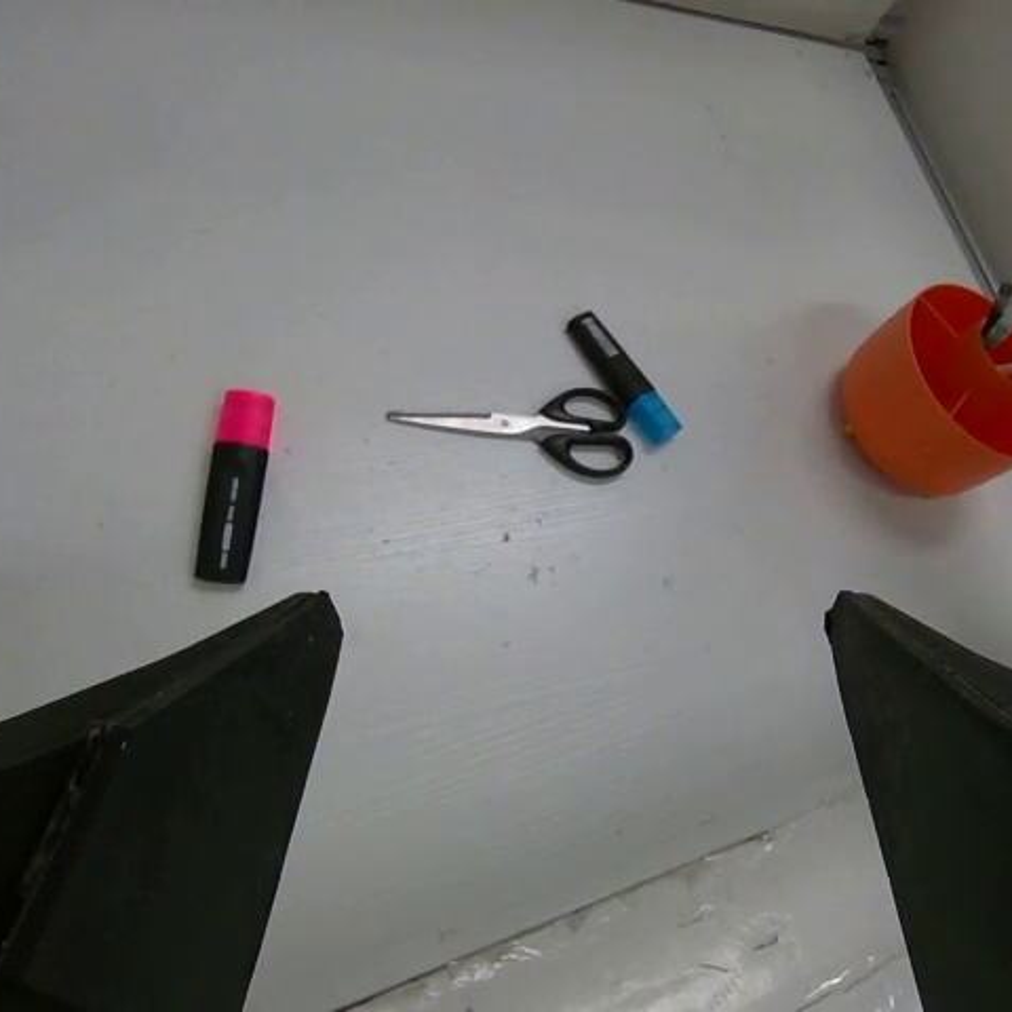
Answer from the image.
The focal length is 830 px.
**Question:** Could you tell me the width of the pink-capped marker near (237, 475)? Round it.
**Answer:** 3 centimetres

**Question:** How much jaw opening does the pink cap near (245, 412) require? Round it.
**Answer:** 3 centimetres

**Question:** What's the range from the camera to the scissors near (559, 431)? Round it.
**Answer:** 53 centimetres

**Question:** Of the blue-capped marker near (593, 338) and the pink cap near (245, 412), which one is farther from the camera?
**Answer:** the blue-capped marker

